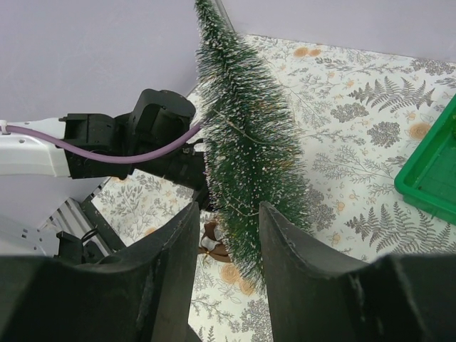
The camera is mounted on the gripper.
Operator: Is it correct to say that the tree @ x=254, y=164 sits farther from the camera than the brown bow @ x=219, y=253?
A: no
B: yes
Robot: A
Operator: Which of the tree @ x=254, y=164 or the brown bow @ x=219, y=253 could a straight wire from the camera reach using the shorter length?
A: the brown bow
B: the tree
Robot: B
